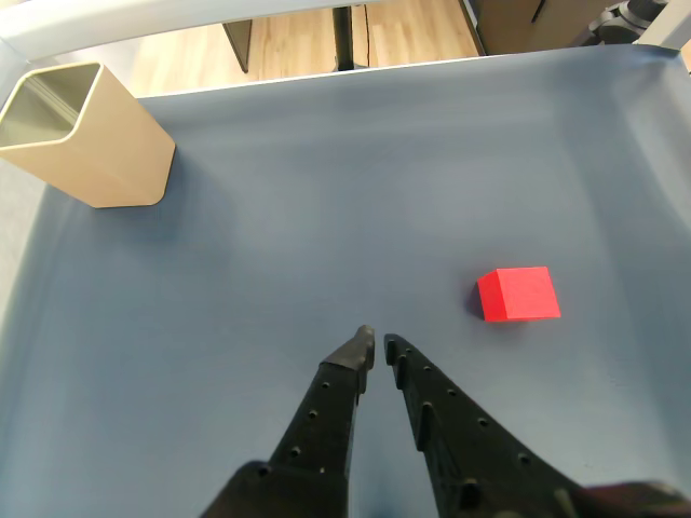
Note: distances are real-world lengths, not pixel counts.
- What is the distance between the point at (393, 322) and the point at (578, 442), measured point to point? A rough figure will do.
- 0.11 m
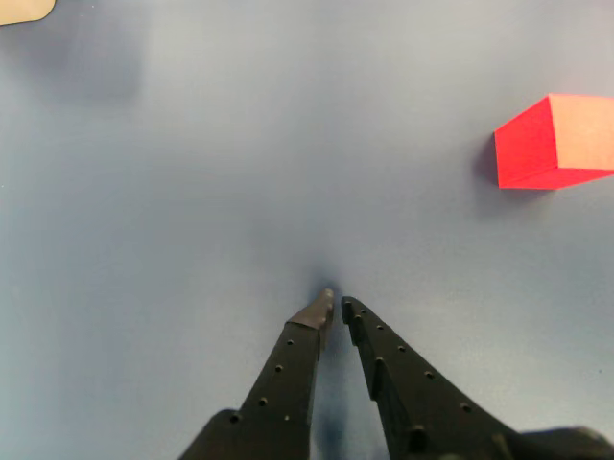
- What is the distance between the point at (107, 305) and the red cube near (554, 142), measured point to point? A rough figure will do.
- 0.20 m
